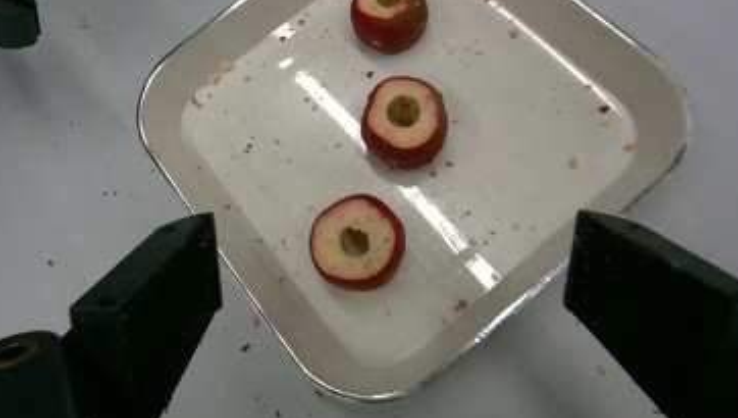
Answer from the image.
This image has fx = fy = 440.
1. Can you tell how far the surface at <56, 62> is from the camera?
About 19.5 centimetres.
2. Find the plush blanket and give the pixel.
I don't see a plush blanket.
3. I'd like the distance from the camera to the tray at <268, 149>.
About 16.9 centimetres.
